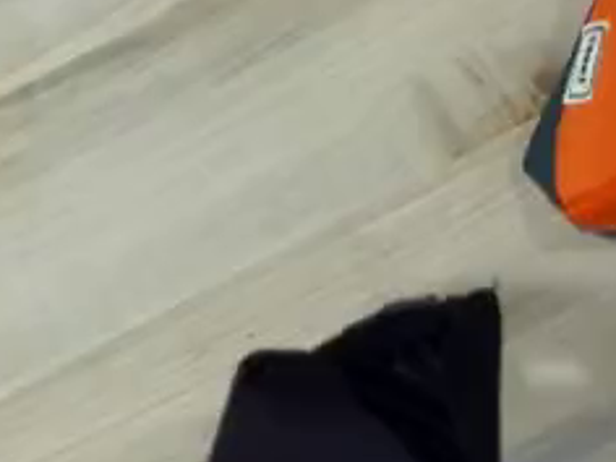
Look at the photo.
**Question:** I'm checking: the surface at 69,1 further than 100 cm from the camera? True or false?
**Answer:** false

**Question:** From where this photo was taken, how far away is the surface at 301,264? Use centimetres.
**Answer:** It's about 47.7 cm away.

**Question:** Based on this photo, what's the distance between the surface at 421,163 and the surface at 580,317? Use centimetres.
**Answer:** About 10.9 cm, straight-line.

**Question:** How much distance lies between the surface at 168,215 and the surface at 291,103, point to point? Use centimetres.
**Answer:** Approximately 8.2 cm.

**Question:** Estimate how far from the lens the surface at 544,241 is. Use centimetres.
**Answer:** Around 45.0 cm.

